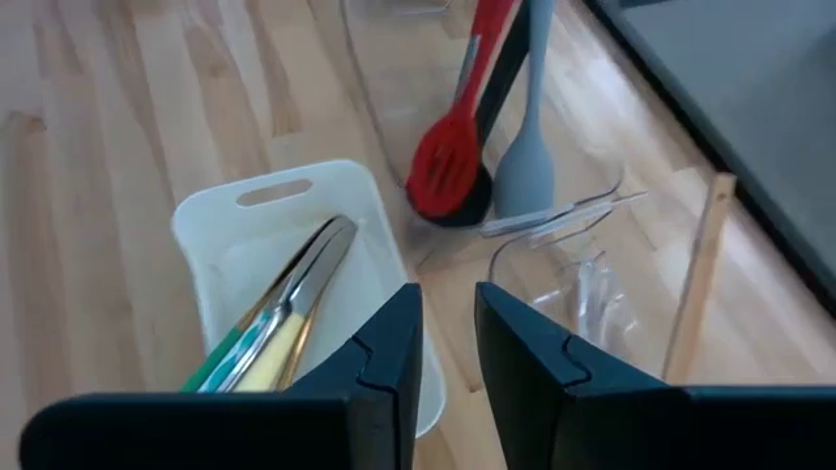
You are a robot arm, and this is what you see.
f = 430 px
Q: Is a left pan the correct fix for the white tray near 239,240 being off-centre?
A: Yes
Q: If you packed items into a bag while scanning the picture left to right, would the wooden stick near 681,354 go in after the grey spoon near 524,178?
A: Yes
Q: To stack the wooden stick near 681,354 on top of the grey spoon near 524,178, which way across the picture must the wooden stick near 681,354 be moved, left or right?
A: Left
